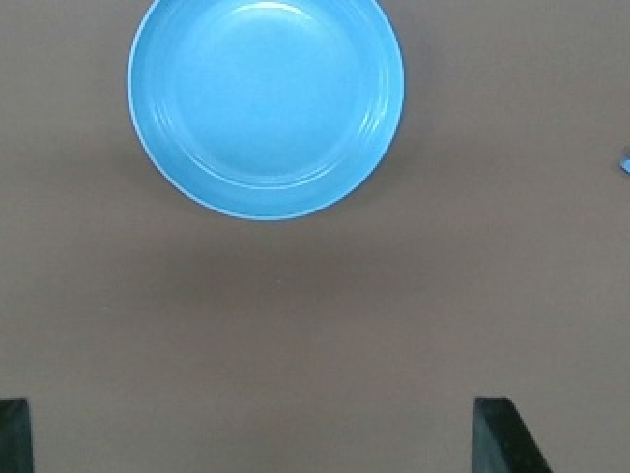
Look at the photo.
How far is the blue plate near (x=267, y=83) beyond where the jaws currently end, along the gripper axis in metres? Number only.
0.397
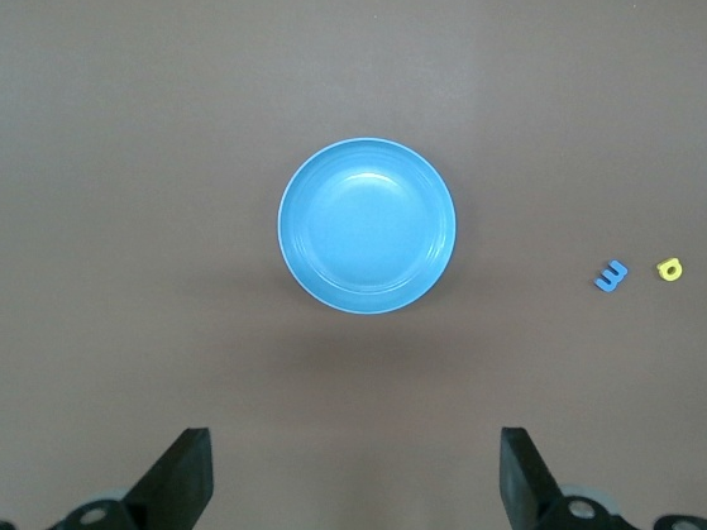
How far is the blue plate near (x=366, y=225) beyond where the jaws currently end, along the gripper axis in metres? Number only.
0.406
